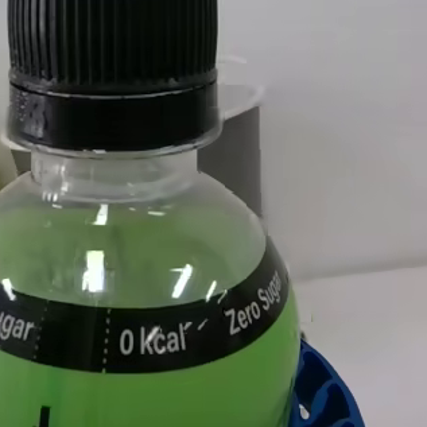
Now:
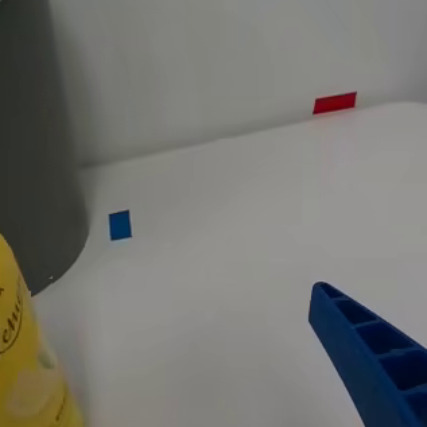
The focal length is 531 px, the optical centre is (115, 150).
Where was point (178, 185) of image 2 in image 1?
[345, 301]
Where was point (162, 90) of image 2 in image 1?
[326, 207]
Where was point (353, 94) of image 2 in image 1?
out of view
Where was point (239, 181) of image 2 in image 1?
[412, 303]
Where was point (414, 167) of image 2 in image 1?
out of view
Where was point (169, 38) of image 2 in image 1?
[339, 156]
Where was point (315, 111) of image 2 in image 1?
out of view
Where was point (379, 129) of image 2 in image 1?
out of view
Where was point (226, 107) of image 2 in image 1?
[389, 229]
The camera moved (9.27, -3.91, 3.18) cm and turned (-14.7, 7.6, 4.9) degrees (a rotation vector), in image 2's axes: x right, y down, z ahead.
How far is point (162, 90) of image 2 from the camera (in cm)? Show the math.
In image 1: (326, 207)
Lens distortion: small
With the camera's turn undone = (326, 207) rotated by (14.7, -7.6, -4.9) degrees = (248, 56)
Disparity in x = 248 - 162 = 86 px
Pixels from centre = 248 - 115 = 133 px
Depth = (focal length * move right - pixels from centre * move ahead) / disparity = (531 * 9.27 - 133 * 3.18) / 86 = (4922.37 - 422.94) / 86 = 4499.43 / 86 = 52.3 cm
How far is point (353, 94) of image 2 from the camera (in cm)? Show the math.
In image 1: out of view, so can't triangulate
Depth by eye ~ 54.3 cm
